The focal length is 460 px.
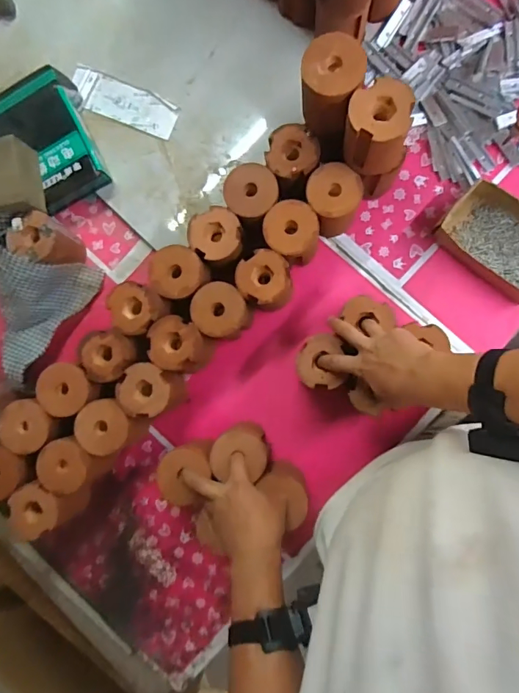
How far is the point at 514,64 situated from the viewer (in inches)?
27.11

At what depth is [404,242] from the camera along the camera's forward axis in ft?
2.367

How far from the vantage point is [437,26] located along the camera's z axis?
0.703 m

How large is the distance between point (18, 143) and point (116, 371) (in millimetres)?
353

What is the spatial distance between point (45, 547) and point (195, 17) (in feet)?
2.889

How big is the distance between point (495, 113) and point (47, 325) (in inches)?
30.43

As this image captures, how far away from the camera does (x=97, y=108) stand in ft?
2.463

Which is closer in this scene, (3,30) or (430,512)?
(430,512)

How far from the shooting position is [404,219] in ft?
2.369

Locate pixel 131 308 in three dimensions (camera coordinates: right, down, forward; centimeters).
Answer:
(-18.6, -5.5, 66.8)

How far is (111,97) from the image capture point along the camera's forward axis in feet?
2.465

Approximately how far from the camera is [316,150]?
2.146 ft

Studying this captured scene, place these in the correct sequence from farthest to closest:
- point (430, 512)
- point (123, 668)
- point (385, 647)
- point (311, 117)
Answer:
point (123, 668), point (311, 117), point (430, 512), point (385, 647)

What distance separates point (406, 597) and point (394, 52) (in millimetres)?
753

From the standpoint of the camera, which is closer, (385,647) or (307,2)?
(385,647)

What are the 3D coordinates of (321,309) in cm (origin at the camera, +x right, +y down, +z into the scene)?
(9.7, -5.8, 72.2)

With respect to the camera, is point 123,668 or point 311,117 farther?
point 123,668

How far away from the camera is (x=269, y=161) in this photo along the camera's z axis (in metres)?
0.659

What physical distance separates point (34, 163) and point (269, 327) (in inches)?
17.03

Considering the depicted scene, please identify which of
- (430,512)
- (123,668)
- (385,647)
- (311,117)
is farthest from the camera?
(123,668)

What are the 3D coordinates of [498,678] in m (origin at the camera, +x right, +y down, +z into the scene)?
(0.115, 0.160, 0.221)

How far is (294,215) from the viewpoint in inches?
25.60

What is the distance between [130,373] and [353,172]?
0.417 m
